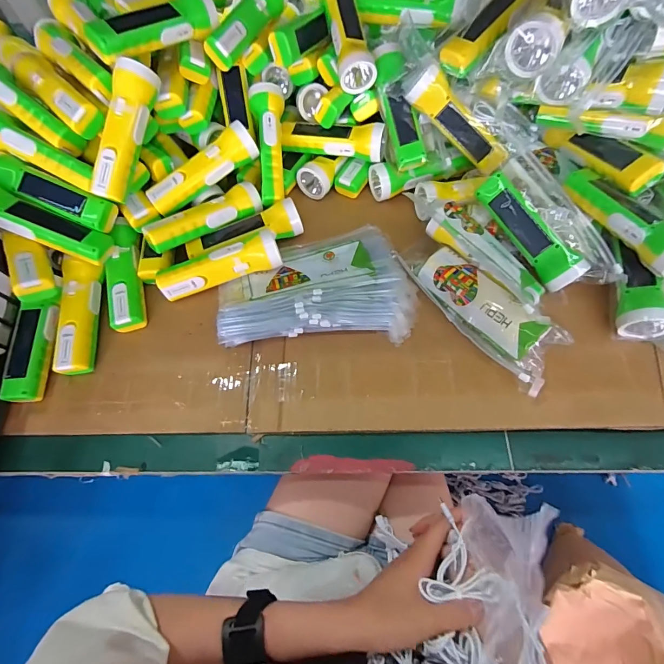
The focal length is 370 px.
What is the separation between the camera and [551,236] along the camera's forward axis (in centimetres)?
45.6

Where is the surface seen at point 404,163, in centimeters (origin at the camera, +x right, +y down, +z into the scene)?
(10.3, -24.0, 52.2)

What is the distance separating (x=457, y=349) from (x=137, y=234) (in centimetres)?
47.6

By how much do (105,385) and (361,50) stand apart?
0.573 meters

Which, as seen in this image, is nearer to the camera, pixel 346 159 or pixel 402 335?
pixel 402 335

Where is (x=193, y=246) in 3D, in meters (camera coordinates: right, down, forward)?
(-0.197, -0.122, 0.521)

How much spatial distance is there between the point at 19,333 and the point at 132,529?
2.928ft

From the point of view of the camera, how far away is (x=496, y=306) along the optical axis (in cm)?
43.5

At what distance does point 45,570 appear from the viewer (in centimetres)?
111.5

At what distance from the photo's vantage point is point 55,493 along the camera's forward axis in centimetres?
112.8

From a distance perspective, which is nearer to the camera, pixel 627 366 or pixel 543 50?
pixel 543 50

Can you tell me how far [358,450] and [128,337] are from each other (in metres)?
0.343

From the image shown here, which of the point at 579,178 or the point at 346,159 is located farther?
the point at 346,159

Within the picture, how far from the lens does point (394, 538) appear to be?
1.537 ft

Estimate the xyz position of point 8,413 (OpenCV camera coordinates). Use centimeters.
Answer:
(-41.2, 10.4, 46.8)

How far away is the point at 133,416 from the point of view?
1.493ft

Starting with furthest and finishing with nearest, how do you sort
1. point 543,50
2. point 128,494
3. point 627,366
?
1. point 128,494
2. point 627,366
3. point 543,50

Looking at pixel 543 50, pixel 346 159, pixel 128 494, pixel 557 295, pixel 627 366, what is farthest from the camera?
pixel 128 494

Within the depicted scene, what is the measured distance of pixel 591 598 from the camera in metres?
0.559

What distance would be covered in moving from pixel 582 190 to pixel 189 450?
1.937 ft

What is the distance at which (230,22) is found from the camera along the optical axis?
0.500 m

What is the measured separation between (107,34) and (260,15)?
8.43 inches

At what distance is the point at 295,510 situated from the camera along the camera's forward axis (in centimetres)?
47.8
